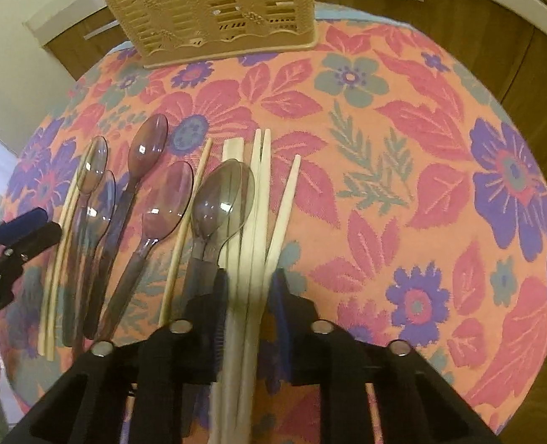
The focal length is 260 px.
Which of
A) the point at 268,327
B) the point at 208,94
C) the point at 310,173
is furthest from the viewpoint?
the point at 208,94

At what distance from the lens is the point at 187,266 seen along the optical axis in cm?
14.0

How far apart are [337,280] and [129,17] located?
273 mm

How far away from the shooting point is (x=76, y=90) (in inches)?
9.34

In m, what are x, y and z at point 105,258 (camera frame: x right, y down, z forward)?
(-0.111, 0.025, 0.144)

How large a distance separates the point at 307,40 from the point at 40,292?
32.3cm

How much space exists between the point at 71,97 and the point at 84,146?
0.133 meters

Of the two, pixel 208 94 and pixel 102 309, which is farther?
pixel 208 94

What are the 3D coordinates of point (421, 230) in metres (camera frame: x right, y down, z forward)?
(0.084, 0.005, 0.129)

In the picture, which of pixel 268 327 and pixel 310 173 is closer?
pixel 268 327

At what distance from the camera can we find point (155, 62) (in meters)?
0.211

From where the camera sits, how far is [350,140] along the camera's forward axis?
0.506ft

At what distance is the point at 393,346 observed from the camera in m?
0.070

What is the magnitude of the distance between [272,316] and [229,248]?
4.3cm

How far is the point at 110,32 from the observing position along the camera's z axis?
32.8 centimetres

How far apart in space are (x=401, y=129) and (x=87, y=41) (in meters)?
0.608

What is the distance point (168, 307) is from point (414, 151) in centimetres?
17.9

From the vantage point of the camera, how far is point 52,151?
201 mm

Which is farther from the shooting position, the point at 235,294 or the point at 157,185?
the point at 157,185

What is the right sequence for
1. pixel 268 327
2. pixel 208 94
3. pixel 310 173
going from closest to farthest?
pixel 268 327 < pixel 310 173 < pixel 208 94

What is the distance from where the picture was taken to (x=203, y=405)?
0.111 m

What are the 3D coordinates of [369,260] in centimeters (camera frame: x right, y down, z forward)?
(5.1, 2.0, 12.9)

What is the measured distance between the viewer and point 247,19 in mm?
165
